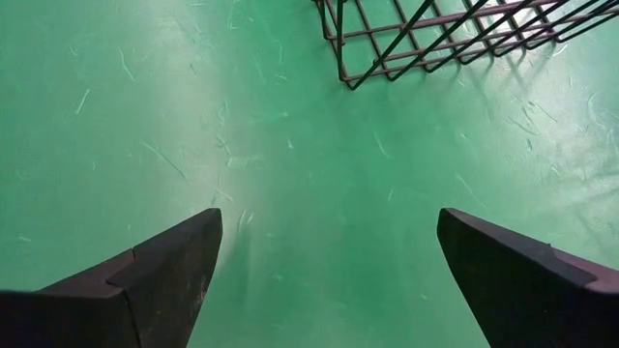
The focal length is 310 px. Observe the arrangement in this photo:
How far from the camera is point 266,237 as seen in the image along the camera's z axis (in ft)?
0.51

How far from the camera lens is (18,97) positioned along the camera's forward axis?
0.16 m

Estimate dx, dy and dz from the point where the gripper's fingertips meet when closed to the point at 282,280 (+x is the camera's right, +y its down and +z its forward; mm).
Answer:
(-24, 33, 42)

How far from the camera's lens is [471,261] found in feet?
0.29

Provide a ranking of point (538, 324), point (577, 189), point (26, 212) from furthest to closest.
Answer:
point (577, 189) > point (26, 212) > point (538, 324)

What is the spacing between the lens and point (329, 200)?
165mm

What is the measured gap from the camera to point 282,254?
155 millimetres

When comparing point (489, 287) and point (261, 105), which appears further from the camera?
point (261, 105)

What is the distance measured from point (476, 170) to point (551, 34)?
0.393 feet

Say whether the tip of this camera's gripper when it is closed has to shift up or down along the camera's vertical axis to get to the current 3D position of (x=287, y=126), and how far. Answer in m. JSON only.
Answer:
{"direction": "up", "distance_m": 0.046}

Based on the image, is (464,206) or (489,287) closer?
(489,287)

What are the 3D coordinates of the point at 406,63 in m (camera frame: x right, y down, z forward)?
(0.060, -0.070, 0.194)

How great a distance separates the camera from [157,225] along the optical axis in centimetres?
15.0

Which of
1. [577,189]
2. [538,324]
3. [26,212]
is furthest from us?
[577,189]

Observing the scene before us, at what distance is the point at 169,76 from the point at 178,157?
0.05m

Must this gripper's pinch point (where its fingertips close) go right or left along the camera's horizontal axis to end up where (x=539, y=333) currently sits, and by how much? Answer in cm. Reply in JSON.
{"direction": "right", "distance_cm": 3.9}

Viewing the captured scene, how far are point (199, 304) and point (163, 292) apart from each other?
22 mm

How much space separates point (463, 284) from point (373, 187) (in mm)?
82

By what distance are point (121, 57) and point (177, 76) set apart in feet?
0.10

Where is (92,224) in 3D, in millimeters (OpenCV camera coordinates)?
(-104, 23, 147)

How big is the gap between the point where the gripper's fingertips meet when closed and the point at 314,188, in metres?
0.06

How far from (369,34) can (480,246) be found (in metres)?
0.15

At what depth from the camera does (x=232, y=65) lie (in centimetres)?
17.8

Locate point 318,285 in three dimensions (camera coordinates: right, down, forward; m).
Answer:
(0.004, 0.054, 0.153)

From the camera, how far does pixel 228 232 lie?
0.15 m

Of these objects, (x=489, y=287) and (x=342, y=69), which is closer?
(x=489, y=287)

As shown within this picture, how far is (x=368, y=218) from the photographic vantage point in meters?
0.17
